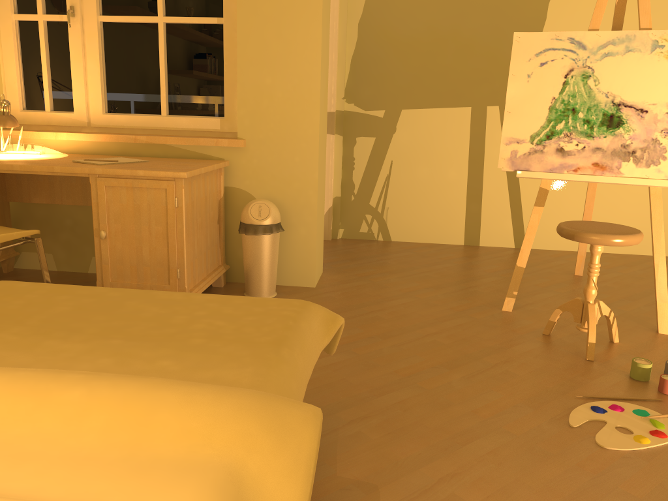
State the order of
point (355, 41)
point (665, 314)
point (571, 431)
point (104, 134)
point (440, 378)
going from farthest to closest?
point (355, 41) > point (104, 134) > point (665, 314) > point (440, 378) > point (571, 431)

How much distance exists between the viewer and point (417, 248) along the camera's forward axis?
448 cm

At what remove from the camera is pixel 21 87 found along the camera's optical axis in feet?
11.4

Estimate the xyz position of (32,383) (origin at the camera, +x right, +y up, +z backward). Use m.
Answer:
(-0.57, -0.25, -1.09)

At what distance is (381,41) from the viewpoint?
4.36m

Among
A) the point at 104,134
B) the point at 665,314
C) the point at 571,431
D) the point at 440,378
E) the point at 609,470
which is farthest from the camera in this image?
the point at 104,134

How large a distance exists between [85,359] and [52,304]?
1.50 ft

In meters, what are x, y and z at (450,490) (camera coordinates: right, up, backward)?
(0.32, -0.66, -1.59)

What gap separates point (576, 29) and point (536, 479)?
360cm

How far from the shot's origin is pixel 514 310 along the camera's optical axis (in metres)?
3.11

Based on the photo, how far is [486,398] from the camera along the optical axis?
6.95ft

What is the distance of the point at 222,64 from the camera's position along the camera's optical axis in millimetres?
3310

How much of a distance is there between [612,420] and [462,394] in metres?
0.51

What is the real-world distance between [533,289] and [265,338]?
2.43 metres

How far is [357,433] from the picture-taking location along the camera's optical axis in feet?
6.11

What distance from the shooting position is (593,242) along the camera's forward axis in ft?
7.88

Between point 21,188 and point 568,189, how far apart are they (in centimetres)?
379

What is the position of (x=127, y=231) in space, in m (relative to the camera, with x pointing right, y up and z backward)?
(-0.97, 0.09, -2.71)

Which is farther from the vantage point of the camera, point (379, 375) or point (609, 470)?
point (379, 375)

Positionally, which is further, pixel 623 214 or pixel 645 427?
pixel 623 214

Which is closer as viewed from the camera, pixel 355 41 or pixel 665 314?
pixel 665 314

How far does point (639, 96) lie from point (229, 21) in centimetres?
217

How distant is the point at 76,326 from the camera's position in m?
1.54
